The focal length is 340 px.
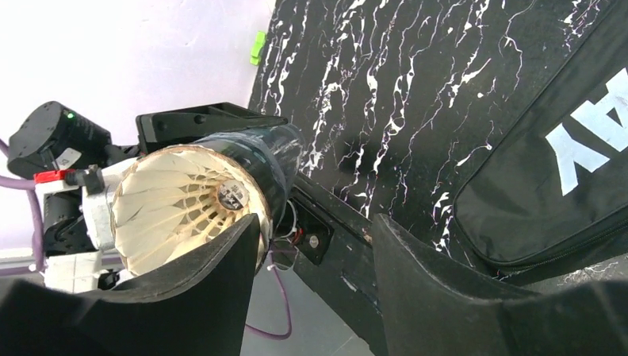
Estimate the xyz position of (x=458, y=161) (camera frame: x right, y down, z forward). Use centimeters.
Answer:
(16.3, -1.8, 38.2)

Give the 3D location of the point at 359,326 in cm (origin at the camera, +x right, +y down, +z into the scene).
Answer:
(6.4, 20.8, 47.7)

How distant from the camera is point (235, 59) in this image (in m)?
0.747

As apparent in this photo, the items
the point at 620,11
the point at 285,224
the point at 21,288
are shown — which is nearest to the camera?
the point at 21,288

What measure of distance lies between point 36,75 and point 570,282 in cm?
77.2

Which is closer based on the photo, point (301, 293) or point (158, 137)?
point (158, 137)

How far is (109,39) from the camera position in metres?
0.594

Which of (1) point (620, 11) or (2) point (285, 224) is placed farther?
(2) point (285, 224)

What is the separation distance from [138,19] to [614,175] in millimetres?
708

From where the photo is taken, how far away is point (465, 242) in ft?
1.210

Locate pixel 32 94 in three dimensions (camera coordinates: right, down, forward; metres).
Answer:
(-0.463, -0.136, 0.563)

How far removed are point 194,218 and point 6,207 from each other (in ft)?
2.208

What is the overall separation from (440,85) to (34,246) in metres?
0.480

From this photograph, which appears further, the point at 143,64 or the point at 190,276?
the point at 143,64

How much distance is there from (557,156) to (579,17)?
12.8 centimetres

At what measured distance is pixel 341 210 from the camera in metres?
0.517

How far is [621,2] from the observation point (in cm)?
27.8

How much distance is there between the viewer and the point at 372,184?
0.474 m

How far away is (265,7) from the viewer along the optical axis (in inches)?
29.02

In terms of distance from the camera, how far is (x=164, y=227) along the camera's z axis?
150mm

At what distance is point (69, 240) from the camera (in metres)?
0.359

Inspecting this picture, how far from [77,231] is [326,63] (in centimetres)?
41.2

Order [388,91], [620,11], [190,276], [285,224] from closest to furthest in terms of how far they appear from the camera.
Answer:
[190,276], [620,11], [388,91], [285,224]
